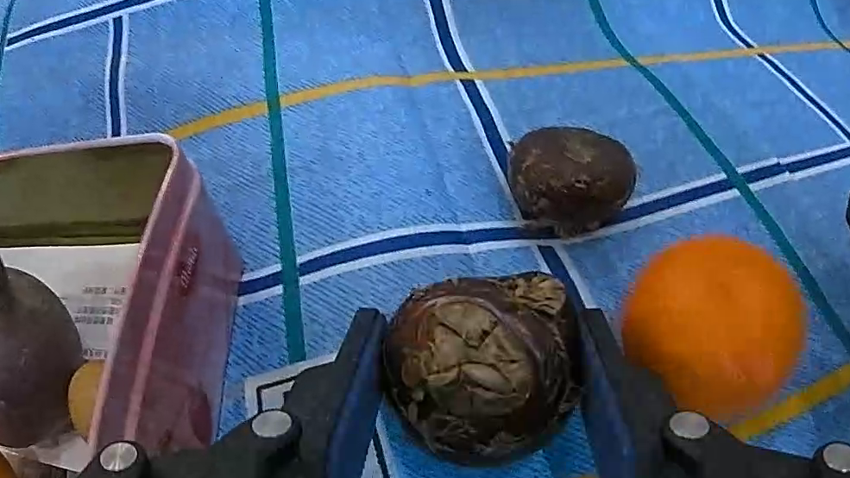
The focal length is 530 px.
Question: If the photo were rotated 360 degrees, which side would the open pink tin @ (185,248) end up on, left or right?
Answer: Left

Question: Once the picture is rotated 180 degrees, which would have the larger top-origin y pixel value, the brown wrinkled fruit @ (479,395) or the dark round fruit @ (571,179)?
Answer: The dark round fruit

Question: Of two statements, 'the dark round fruit @ (571,179) is left of the centre' and 'the dark round fruit @ (571,179) is right of the centre', which is true, the second or the first?
Answer: The second

Question: Towing the brown wrinkled fruit @ (479,395) and the dark round fruit @ (571,179) away from the lens together, is the dark round fruit @ (571,179) the trailing one?
Answer: No

